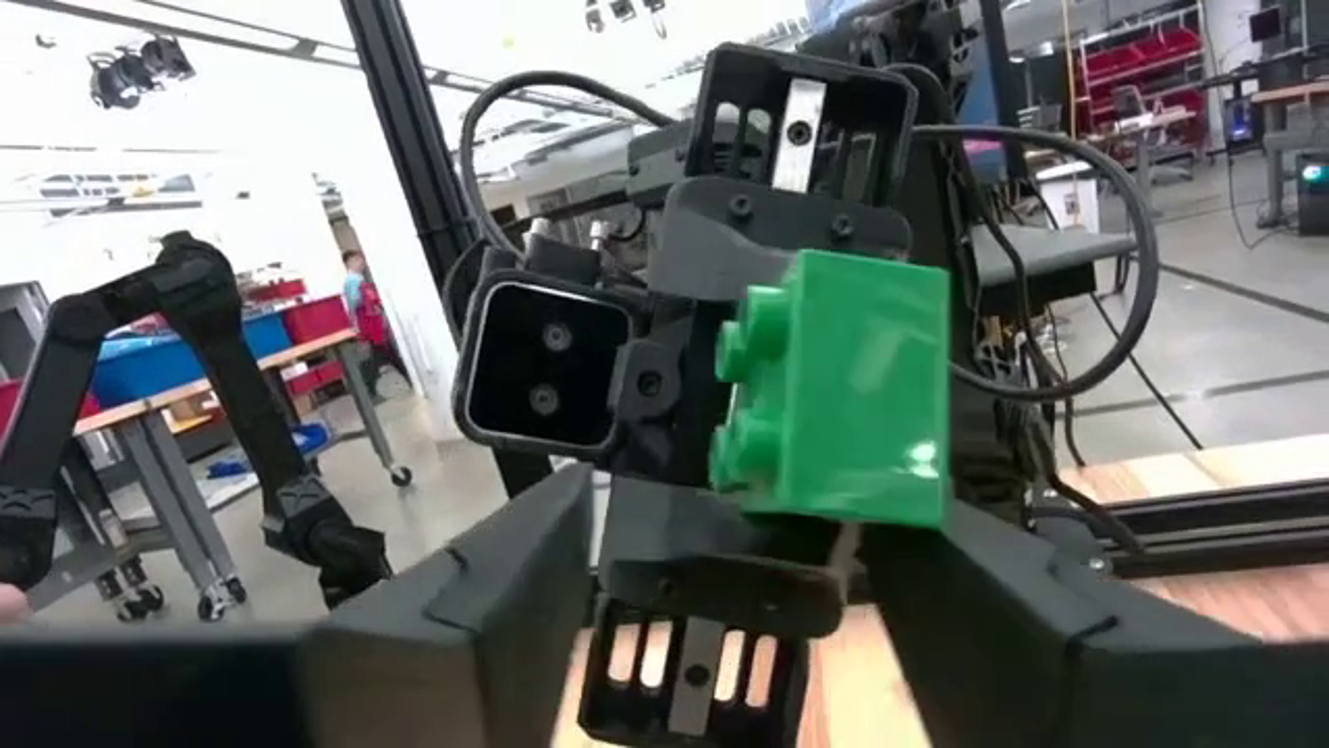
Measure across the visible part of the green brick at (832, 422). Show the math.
Physical size ≈ 3.3 cm
Endpoints: (825, 518), (845, 253)
Size in pixels = √((845 - 825)² + (518 - 253)²) = 266 px
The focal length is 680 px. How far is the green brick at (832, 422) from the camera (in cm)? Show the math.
Depth = focal length · physical size / size in pixels = 680 · 3.3 / 266 = 8.4 cm
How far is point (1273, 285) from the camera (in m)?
3.339
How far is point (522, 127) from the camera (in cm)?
460.2
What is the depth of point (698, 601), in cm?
15.8
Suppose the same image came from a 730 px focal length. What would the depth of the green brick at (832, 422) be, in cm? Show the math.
Depth = focal length · physical size / size in pixels = 730 · 3.3 / 266 = 9.1 cm
